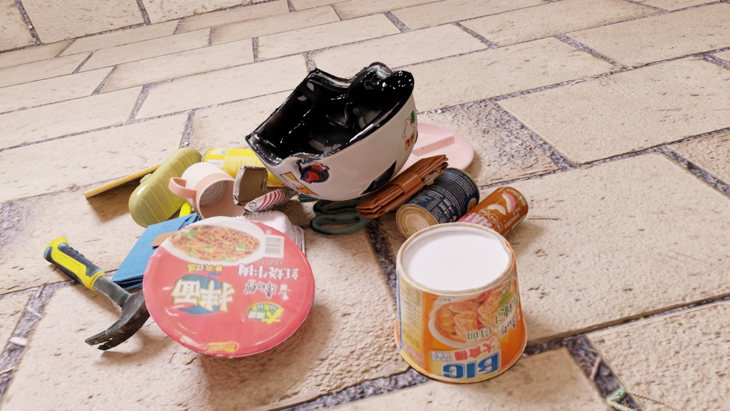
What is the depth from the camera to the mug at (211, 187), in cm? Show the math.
Edge pixels: (188, 167), (242, 215)
Real span across the view ≈ 11.9 cm
Span in pixels = √((242 - 188)² + (215 - 167)²) = 72 px
Focal length ≈ 520 px
Depth = focal length × real span / span in pixels = 520 × 11.9 / 72 = 85.9 cm
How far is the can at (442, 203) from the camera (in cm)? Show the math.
Edge pixels: (403, 234), (472, 178)
Real span across the view ≈ 12.7 cm
Span in pixels = √((472 - 403)² + (234 - 178)²) = 89 px
Depth = focal length × real span / span in pixels = 520 × 12.7 / 89 = 74.2 cm
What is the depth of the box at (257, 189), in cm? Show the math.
Edge pixels: (232, 193), (294, 193)
Real span across the view ≈ 9.7 cm
Span in pixels = 294 - 232 = 62 px
Depth = focal length × real span / span in pixels = 520 × 9.7 / 62 = 81.4 cm
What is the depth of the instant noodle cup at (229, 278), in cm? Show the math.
Edge pixels: (142, 287), (315, 287)
Real span across the view ≈ 20.7 cm
Span in pixels = 315 - 142 = 173 px
Depth = focal length × real span / span in pixels = 520 × 20.7 / 173 = 62.2 cm
